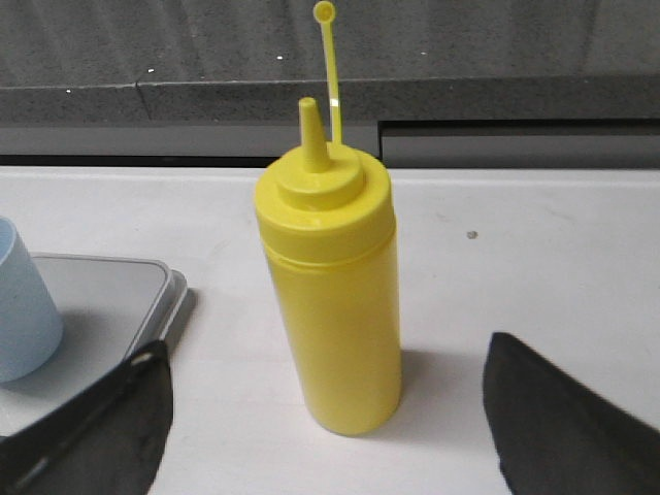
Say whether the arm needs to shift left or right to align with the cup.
Left

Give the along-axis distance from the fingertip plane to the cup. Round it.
16 centimetres

